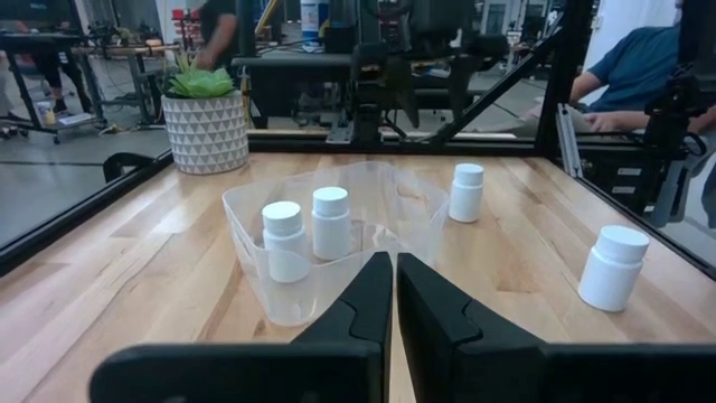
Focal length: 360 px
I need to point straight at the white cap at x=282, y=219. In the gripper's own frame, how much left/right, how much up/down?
80 millimeters left and 66 millimeters down.
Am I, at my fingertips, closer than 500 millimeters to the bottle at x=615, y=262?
Yes.
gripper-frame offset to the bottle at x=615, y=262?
211 millimeters right, 98 millimeters down and 181 millimeters forward.
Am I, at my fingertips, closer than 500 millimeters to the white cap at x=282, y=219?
Yes.
